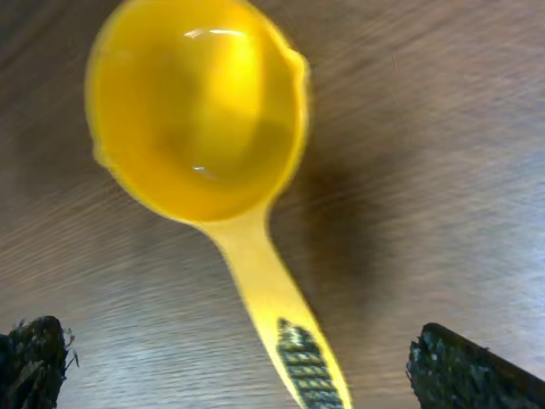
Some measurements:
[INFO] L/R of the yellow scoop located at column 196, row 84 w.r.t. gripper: Left.
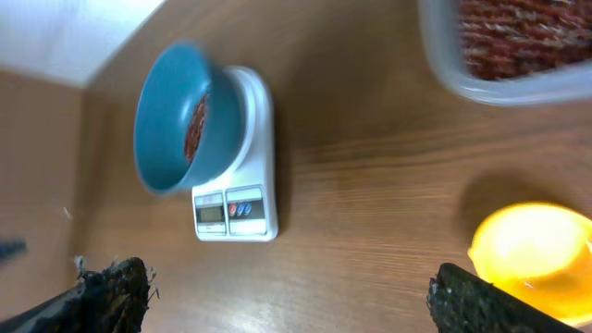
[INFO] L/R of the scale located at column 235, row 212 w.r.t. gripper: Left.
